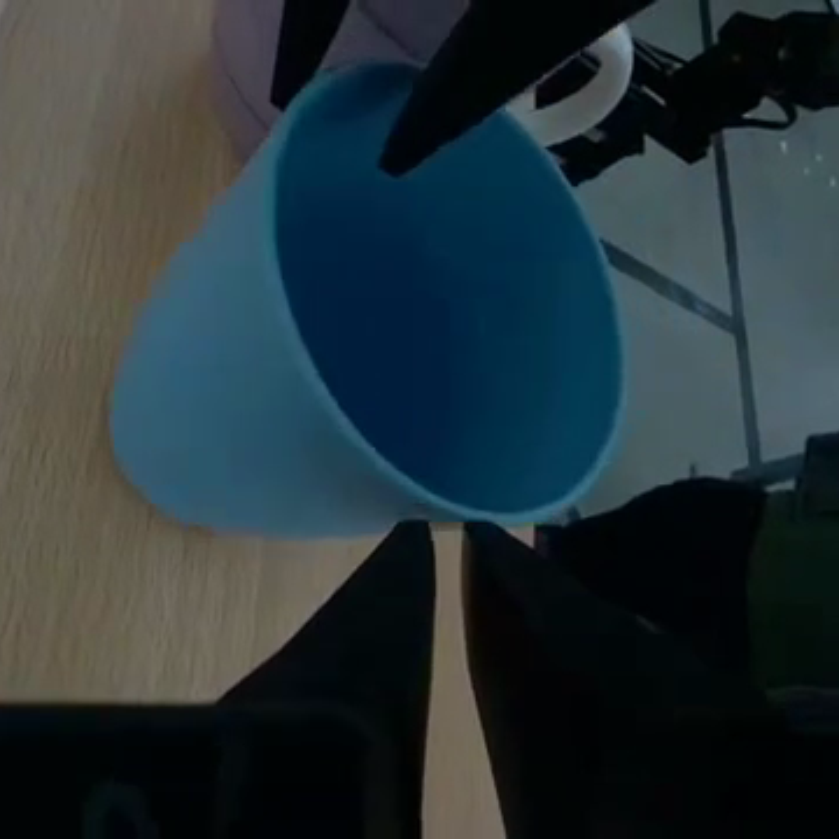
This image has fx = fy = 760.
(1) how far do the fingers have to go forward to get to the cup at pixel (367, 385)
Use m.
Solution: Approx. 0.087 m.
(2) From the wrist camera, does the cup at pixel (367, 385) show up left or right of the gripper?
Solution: That's left.
